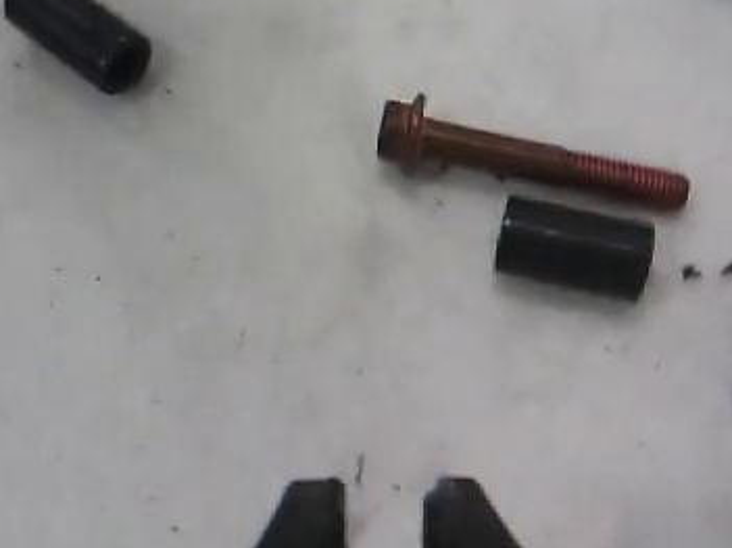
1. Find the distance between the sleeve @ column 576, row 244 and the camera.
a. 8.8 in
b. 4.1 in
a. 8.8 in
2. Distance of the spot at pixel column 572, row 211 from the lens?
a. 8.9 in
b. 14.7 in
a. 8.9 in
3. Under 20 in from the camera, the spot at pixel column 443, row 228?
a. No
b. Yes
b. Yes
